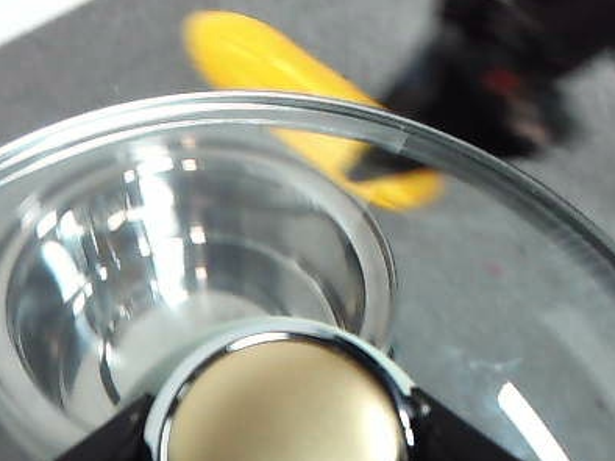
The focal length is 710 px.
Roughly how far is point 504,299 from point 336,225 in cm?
20.0

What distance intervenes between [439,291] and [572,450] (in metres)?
0.151

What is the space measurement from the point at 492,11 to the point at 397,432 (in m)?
0.279

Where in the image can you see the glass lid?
(520, 366)

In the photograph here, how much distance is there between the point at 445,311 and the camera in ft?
1.835

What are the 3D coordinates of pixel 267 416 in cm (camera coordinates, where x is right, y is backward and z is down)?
(-0.6, -10.5, 2.8)

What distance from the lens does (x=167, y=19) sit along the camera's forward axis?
787mm

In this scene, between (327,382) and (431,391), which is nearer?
(327,382)

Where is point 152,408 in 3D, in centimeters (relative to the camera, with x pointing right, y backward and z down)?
(-2.6, -11.4, 2.9)

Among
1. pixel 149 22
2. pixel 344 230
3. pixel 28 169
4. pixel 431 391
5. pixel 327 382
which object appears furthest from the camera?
pixel 149 22

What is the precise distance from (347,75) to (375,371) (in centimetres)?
64.9

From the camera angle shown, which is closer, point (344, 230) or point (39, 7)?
point (344, 230)

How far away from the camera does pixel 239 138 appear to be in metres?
0.294

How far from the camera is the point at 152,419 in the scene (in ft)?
0.367

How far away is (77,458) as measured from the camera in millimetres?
99

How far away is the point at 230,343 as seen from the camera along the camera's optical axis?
11.2 centimetres

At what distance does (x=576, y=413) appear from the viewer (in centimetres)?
51.1

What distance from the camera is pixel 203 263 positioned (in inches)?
17.26

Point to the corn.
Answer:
(270, 69)
